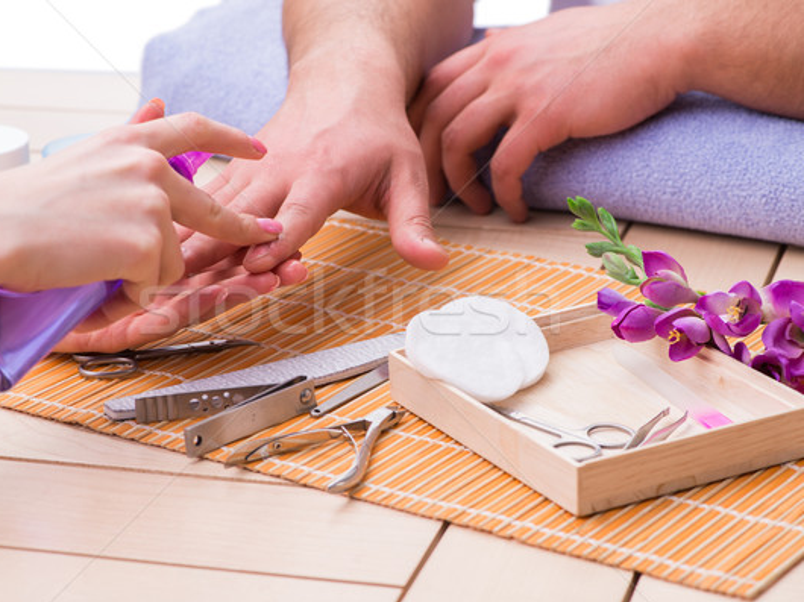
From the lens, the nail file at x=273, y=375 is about 0.84 m away.
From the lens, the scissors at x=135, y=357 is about 0.87 m away.
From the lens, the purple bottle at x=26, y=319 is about 0.75 m away.
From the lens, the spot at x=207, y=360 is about 0.88 m away.
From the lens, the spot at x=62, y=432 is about 0.82 m away.
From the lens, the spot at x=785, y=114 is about 1.05 m away.
